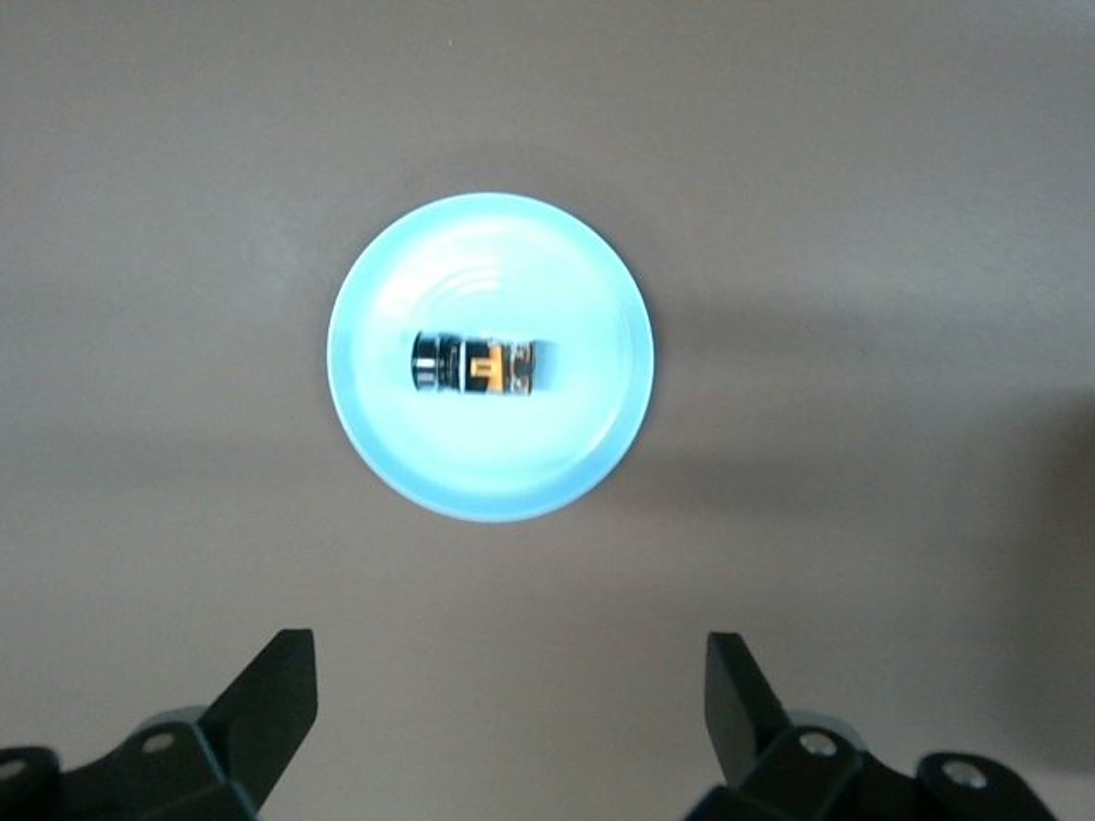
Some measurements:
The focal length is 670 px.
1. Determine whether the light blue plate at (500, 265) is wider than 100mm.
Yes.
